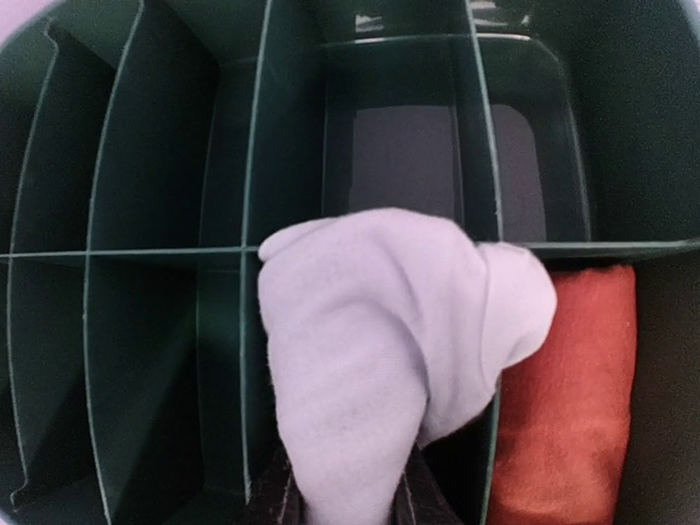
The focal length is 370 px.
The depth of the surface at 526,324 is 6.3 cm.
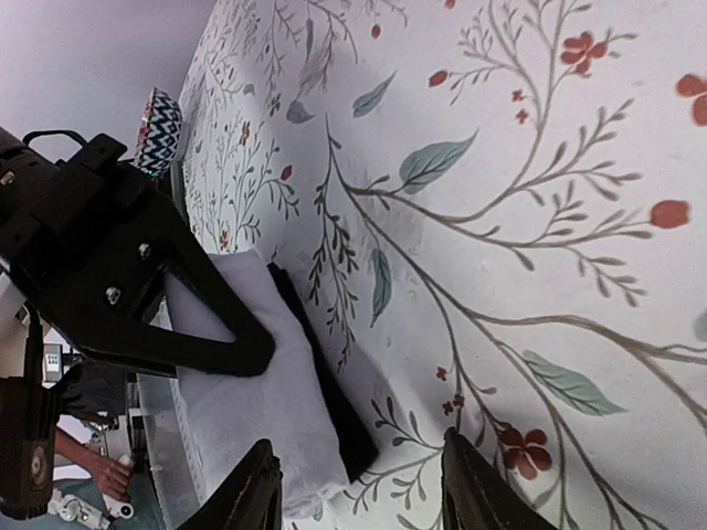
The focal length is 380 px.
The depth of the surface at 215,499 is 6.3 cm.
